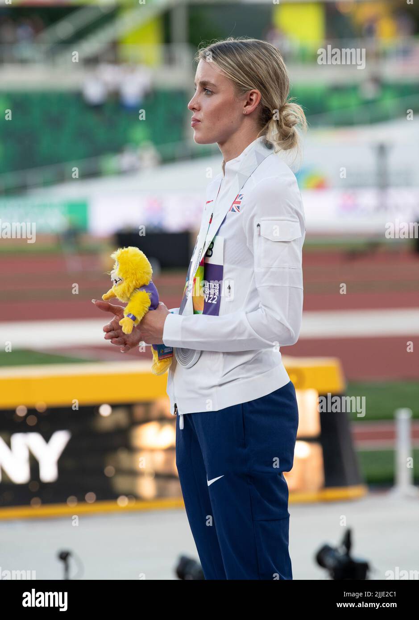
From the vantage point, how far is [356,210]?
74.0 feet

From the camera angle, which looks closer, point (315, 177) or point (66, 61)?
point (315, 177)

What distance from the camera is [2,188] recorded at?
27.6m

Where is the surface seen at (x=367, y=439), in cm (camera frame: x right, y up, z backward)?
(123, -100, -671)

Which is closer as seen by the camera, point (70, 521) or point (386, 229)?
point (70, 521)

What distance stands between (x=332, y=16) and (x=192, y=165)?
18.1 m

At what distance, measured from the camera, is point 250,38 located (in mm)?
2354

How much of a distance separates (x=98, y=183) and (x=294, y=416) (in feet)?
81.8

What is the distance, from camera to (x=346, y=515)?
4.80 m

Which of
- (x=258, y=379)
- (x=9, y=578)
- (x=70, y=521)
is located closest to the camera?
(x=258, y=379)

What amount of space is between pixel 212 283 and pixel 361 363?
8.47 meters

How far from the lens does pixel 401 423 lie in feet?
17.9

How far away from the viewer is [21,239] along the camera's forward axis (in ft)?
98.3

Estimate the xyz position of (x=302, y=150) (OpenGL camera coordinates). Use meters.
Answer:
(0.26, 0.44, -2.40)

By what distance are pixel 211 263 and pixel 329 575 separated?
5.76ft

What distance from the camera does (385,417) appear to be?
24.2ft

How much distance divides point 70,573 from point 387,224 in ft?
60.4

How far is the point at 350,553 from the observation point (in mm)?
3410

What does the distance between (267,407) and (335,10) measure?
1650 inches

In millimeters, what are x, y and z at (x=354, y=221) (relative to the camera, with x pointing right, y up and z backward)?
(3747, 2284, -22453)

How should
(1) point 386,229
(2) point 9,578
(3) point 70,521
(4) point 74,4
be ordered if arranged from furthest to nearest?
(4) point 74,4, (1) point 386,229, (3) point 70,521, (2) point 9,578

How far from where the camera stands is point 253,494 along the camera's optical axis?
2154 mm

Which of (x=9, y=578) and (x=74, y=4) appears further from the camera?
(x=74, y=4)
